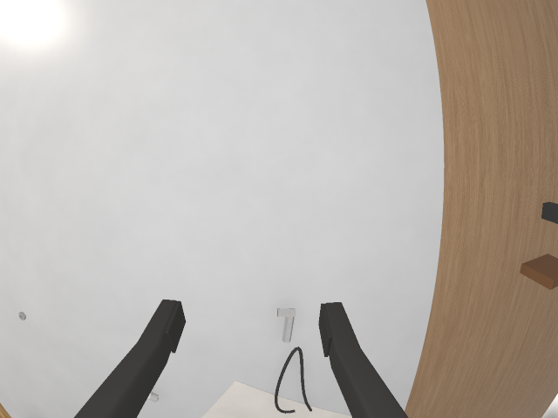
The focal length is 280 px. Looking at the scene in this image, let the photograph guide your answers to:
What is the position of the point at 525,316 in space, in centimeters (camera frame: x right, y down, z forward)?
(195.3, 85.4, 153.8)

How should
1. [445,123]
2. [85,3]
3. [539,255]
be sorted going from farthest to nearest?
[539,255] → [445,123] → [85,3]

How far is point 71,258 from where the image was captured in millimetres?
226

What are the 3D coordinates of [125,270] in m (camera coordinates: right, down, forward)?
(-0.142, 0.057, 0.234)

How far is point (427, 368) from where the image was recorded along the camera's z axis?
1.49 meters

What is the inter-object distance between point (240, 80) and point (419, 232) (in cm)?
21.4

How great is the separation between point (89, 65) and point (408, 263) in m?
0.35

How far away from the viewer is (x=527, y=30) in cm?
105.9

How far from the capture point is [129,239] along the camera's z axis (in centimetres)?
22.8

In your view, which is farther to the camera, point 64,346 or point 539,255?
point 539,255

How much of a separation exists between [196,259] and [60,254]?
148 millimetres

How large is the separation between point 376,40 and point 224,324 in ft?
0.98

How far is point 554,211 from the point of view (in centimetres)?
121.6

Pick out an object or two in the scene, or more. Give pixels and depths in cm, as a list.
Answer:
- nut (22, 315): 22.8 cm
- hex key (288, 322): 25.2 cm

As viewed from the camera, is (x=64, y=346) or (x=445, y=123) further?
(x=445, y=123)

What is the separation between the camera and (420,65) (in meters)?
0.22

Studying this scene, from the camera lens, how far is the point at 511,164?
1.23 m

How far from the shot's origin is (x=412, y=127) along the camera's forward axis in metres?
0.23
